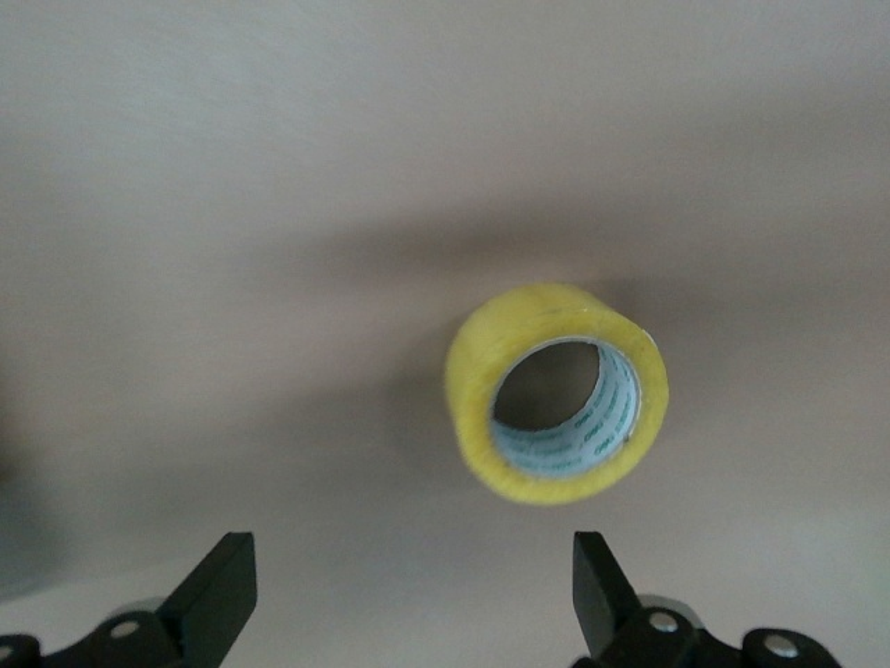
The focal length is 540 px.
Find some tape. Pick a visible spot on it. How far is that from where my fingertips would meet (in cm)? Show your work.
Where the fingertips would meet: at (415, 543), depth ≈ 16.4 cm
Tape: at (563, 462), depth ≈ 28.8 cm
Forward = object depth - fingertip depth = 28.8 - 16.4 = 12.4 cm
Right of the fingertips ≈ 7.2 cm
Down from the fingertips ≈ 0.3 cm
Distance = √(forward² + right² + down²) = √(12.4² + 7.2² + 0.3²) = 14.3 cm
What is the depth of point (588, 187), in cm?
28.4
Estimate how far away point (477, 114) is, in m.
0.264
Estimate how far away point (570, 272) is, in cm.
29.9
